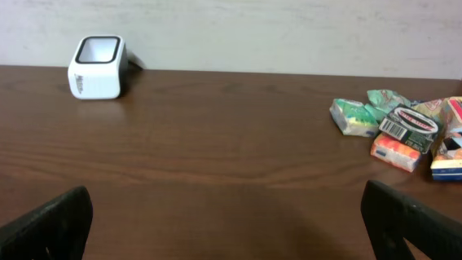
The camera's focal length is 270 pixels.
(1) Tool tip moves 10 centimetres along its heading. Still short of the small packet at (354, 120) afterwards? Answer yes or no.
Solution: Yes
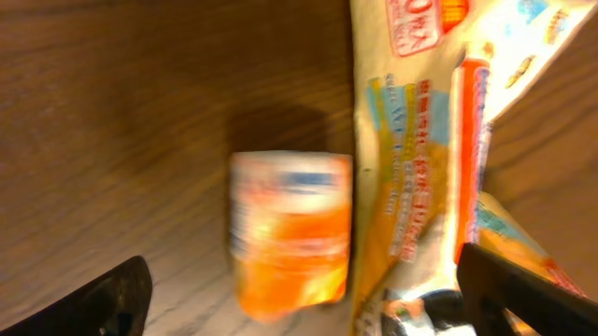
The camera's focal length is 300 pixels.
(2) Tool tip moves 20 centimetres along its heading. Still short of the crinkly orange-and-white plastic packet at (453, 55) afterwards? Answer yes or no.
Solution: No
